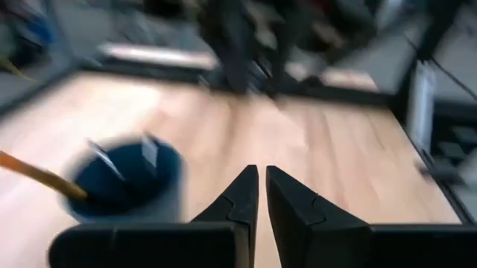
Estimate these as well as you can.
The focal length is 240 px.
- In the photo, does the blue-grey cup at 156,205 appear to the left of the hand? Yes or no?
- yes
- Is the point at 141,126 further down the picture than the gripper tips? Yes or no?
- No.
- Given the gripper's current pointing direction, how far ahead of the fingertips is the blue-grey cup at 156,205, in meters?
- Approx. 0.056 m.
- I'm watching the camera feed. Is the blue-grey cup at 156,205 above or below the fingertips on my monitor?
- Below.
